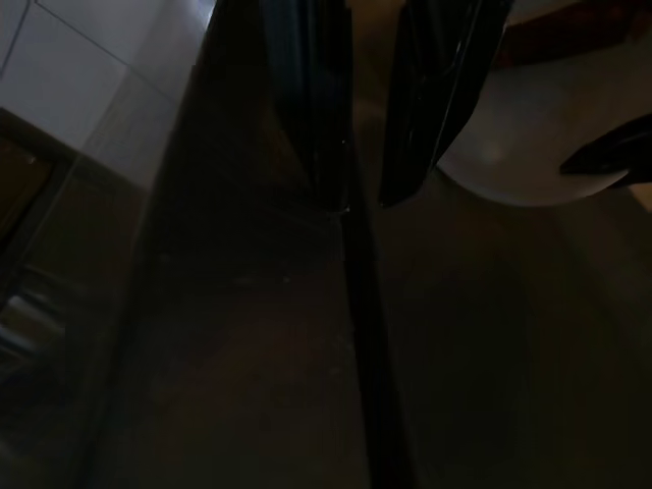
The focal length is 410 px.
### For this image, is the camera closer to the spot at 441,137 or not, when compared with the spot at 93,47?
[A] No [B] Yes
B

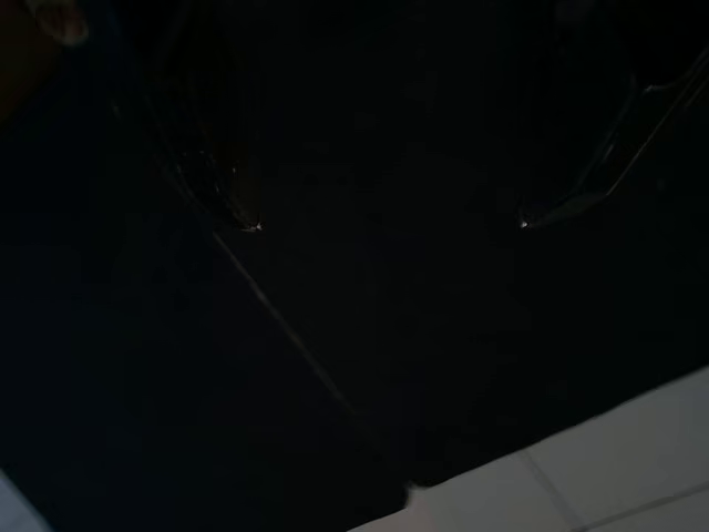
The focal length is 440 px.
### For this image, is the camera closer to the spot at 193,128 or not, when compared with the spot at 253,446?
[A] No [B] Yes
B

